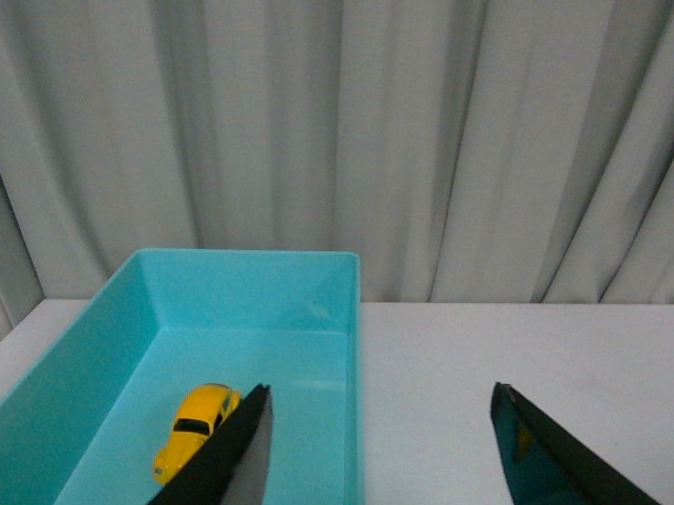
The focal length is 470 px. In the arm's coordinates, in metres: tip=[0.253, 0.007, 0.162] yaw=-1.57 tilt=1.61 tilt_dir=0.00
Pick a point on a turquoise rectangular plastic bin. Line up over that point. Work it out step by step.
Turquoise rectangular plastic bin: at (54, 469)
Going straight down, the gripper lands: below the picture
Offset right in the picture ≈ -0.214 m
Offset up in the picture ≈ 0.171 m
Picture right, in the arm's axes = (cos(yaw), sin(yaw)) = (cos(-1.57), sin(-1.57)) = (0.001, -1.000)
Picture up, in the arm's axes = (-sin(yaw), cos(yaw)) = (1.000, 0.001)
Move = offset right × picture right + offset up × picture up = -0.214 × (0.001, -1.000) + 0.171 × (1.000, 0.001) = (0.171, 0.214) m
New position = tip + move = (0.253, 0.007) + (0.171, 0.214) = (0.424, 0.221) m
Length of the move = √(0.171² + 0.214²) = 0.274 m
Lined up to begin with (within 0.02 m)? 0.274 ≥ 0.02, so no
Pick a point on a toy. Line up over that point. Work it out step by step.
Toy: at (208, 404)
Going straight down, the gripper lands: below the picture
Offset right in the picture ≈ -0.107 m
Offset up in the picture ≈ 0.223 m
Picture right, in the arm's axes = (cos(yaw), sin(yaw)) = (cos(-1.57), sin(-1.57)) = (0.001, -1.000)
Picture up, in the arm's axes = (-sin(yaw), cos(yaw)) = (1.000, 0.001)
Move = offset right × picture right + offset up × picture up = -0.107 × (0.001, -1.000) + 0.223 × (1.000, 0.001) = (0.223, 0.107) m
New position = tip + move = (0.253, 0.007) + (0.223, 0.107) = (0.476, 0.114) m
Length of the move = √(0.223² + 0.107²) = 0.247 m
Lined up to begin with (within 0.02 m)? 0.247 ≥ 0.02, so no
